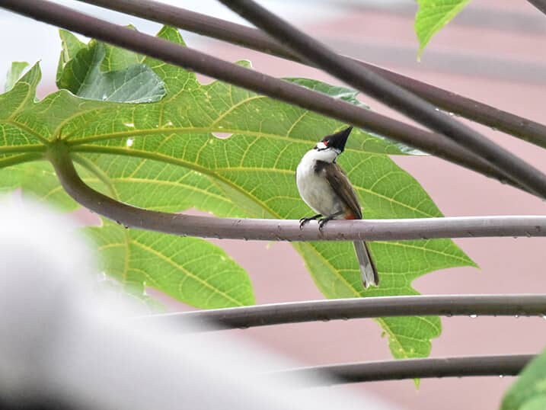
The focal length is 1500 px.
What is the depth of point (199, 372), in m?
0.635
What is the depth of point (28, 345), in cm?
62.7
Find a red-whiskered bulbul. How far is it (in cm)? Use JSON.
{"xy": [333, 195], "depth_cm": 178.5}
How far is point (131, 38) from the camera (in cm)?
97.1
